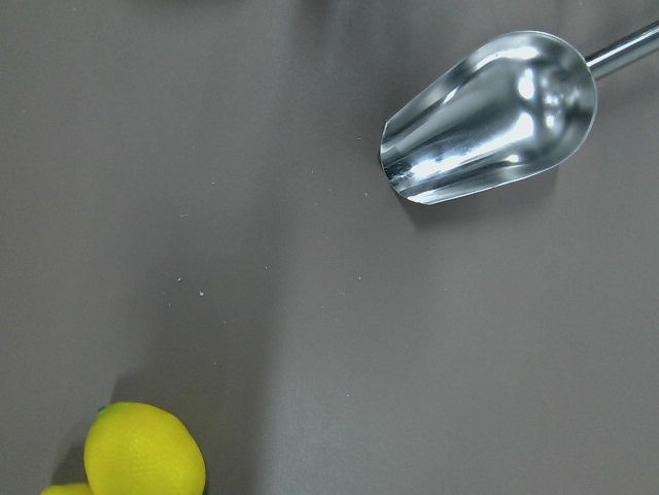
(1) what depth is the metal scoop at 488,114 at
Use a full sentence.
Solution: From the lens, the metal scoop at 488,114 is about 0.340 meters away.
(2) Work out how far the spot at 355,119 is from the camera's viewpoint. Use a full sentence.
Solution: In camera coordinates, the spot at 355,119 has a depth of 0.364 meters.
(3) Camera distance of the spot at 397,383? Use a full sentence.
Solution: The spot at 397,383 has a depth from the camera of 0.356 meters.
